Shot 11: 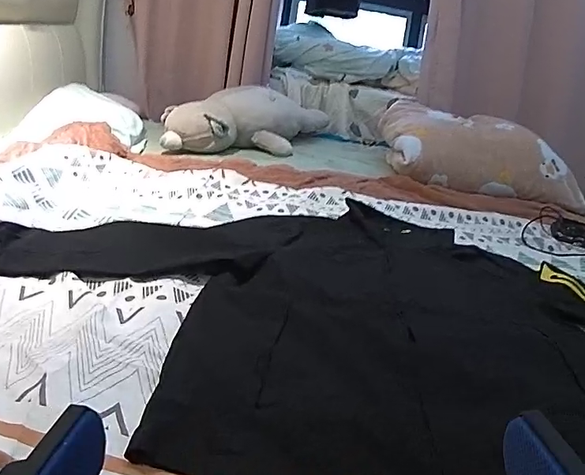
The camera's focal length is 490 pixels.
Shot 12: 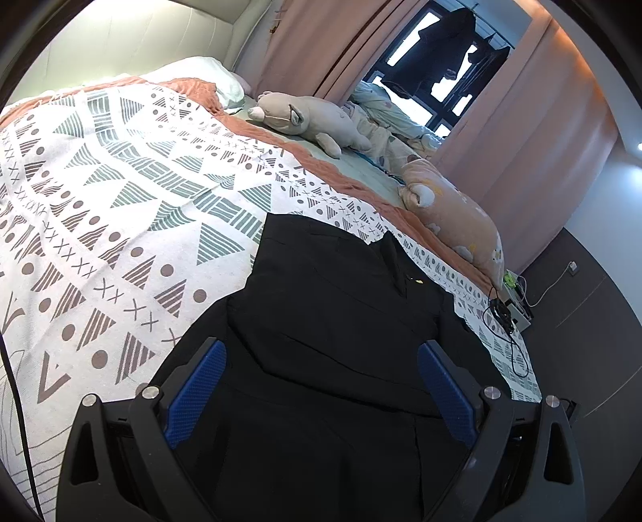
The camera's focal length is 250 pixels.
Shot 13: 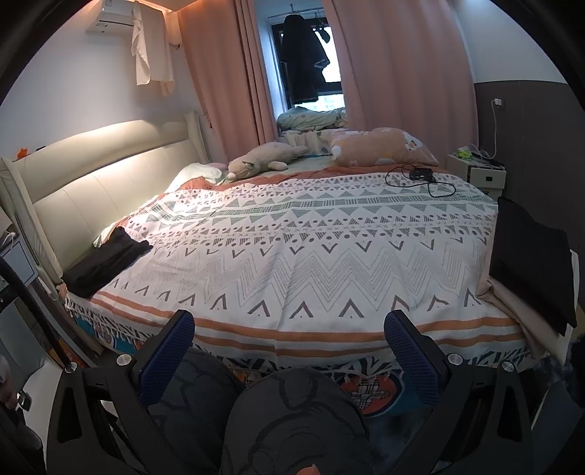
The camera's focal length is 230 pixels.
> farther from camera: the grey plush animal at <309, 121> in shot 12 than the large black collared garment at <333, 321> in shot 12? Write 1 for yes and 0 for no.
1
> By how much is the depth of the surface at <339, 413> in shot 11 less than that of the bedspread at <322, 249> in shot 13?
0.19m.
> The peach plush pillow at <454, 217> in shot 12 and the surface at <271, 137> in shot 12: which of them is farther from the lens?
The peach plush pillow at <454, 217> in shot 12.
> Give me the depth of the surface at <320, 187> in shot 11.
1.15m.
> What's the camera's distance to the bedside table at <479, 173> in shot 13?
1.20m.
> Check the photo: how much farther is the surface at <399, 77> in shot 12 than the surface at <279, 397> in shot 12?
1.02m.
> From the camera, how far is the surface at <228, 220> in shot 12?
0.33m.
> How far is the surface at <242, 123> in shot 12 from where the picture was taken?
0.66m.
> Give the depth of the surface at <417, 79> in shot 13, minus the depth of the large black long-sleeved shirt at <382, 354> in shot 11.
0.75m.
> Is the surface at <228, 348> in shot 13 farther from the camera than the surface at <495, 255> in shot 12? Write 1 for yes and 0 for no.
0
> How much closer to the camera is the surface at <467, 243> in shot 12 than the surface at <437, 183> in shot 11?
0.46m.
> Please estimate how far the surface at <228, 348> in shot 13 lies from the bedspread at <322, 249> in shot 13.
0.34m.
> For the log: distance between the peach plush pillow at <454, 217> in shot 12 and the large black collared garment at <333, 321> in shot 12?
0.79m.
